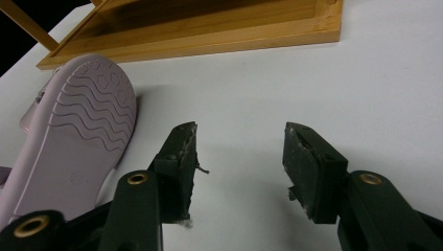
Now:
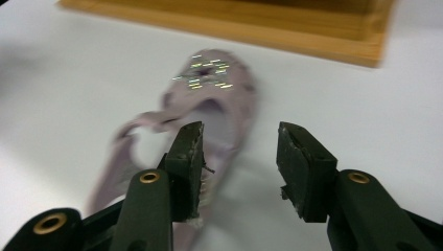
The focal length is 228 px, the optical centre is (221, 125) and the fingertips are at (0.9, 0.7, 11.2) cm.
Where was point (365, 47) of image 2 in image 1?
[320, 21]
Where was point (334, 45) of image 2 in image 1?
[287, 29]
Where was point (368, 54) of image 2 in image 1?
[325, 28]
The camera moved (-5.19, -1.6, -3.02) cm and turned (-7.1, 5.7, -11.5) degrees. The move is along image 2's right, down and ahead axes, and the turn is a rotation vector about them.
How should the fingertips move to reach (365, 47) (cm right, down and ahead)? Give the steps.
Match in image 1: (320, 21)
Lens distortion: small
Corrected for the turn = (320, 21) rotated by (7.1, -5.7, 11.5) degrees = (321, 11)
Shift in x = 321 − 365 = -44 px
Pixels from centre = 321 − 221 = 100 px
Depth = (focal length × move right − pixels from centre × move ahead) ÷ shift = (228 × (-5.19) − 100 × (-3.02)) ÷ (-44) = (-1183.32 − (-302)) ÷ (-44) = -881.32 ÷ (-44) = 20.0 cm
Right of the camera ≈ 12.8 cm
Down from the camera ≈ -6.9 cm
Offset = (right, down, depth) − fingertips = (12.8, -6.9, 20.0) − (0.9, 0.7, 11.2) = (11.9, -7.6, 8.8) cm
Would closing now pinch that exact spot? no
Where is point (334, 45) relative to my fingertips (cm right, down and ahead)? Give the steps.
Match in image 1: (287, 29)
Lens distortion: small
Corrected for the turn = (287, 29) rotated by (7.1, -5.7, 11.5) degrees = (287, 11)
Shift in x = 287 − 334 = -47 px
Pixels from centre = 287 − 221 = 66 px
Depth = (focal length × move right − pixels from centre × move ahead) ÷ shift = (228 × (-5.19) − 66 × (-3.02)) ÷ (-47) = (-1183.32 − (-199.32)) ÷ (-47) = -984 ÷ (-47) = 20.9 cm
Right of the camera ≈ 10.5 cm
Down from the camera ≈ -7.4 cm
Offset = (right, down, depth) − fingertips = (10.5, -7.4, 20.9) − (0.9, 0.7, 11.2) = (9.6, -8.1, 9.7) cm
Would closing now pinch that exact spot? no
